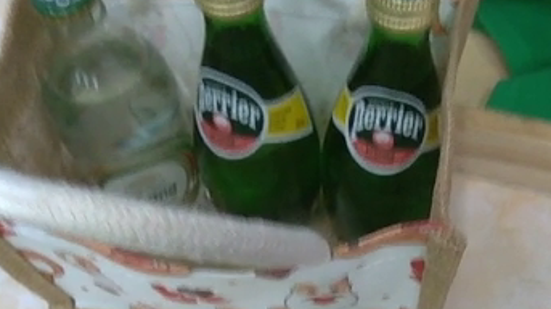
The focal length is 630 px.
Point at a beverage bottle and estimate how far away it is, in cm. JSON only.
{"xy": [114, 108], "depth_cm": 29.2}
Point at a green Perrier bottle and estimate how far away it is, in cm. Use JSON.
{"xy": [257, 142], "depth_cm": 29.5}
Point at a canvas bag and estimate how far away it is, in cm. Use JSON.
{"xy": [111, 271], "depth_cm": 24.8}
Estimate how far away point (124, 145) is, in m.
0.31
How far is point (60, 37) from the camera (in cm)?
26.3
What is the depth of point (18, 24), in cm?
26.5
